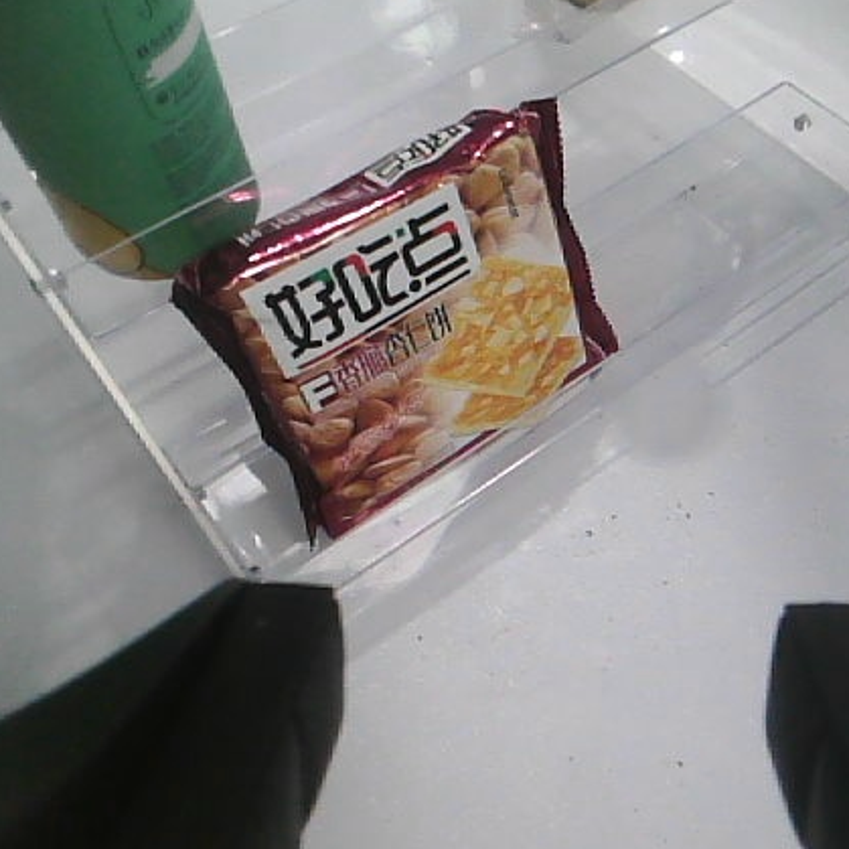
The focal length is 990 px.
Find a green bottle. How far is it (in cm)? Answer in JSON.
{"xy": [98, 80], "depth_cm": 27.4}
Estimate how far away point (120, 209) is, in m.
0.311
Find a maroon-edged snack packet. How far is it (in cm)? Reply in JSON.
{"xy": [400, 319], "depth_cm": 34.2}
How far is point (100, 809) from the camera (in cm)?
7.5
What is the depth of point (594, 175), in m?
0.512
